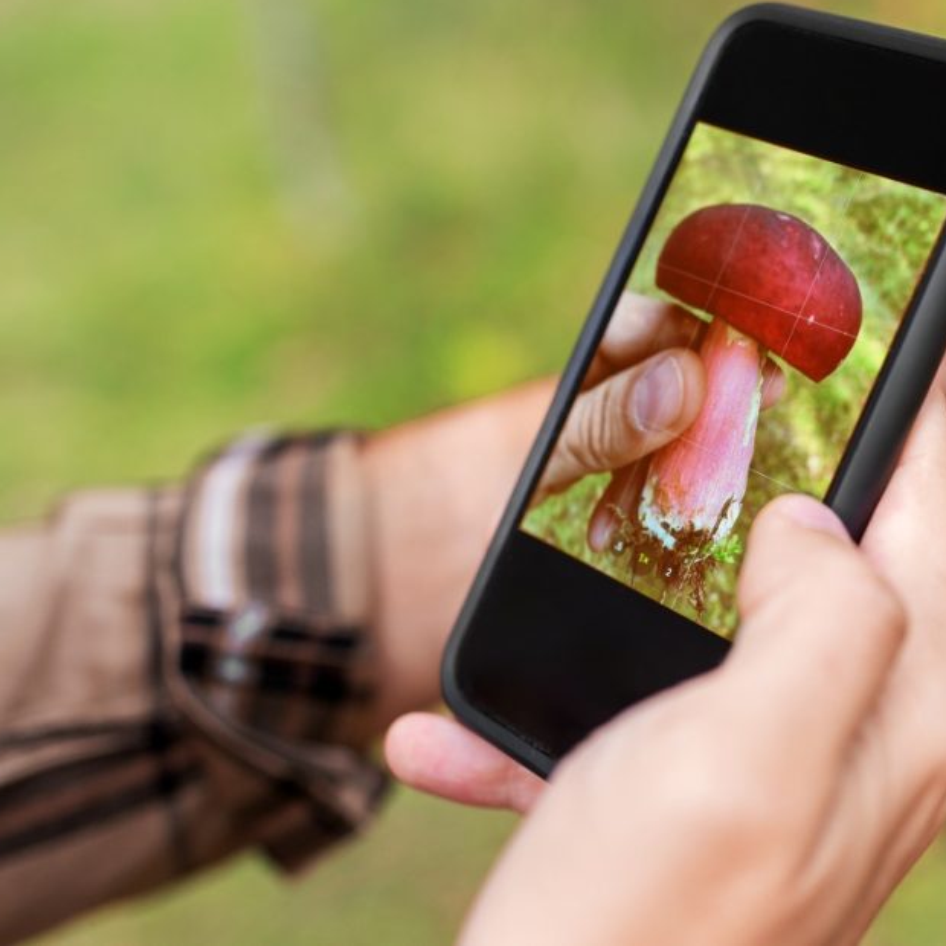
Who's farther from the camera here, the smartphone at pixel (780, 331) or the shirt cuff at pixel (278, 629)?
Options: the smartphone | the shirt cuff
the shirt cuff

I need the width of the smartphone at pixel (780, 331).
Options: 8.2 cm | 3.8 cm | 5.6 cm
5.6 cm

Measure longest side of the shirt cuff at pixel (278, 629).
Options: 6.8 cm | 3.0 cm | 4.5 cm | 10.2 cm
10.2 cm

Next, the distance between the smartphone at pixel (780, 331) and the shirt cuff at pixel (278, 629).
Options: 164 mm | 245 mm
164 mm

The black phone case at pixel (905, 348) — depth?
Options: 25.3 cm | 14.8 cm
25.3 cm

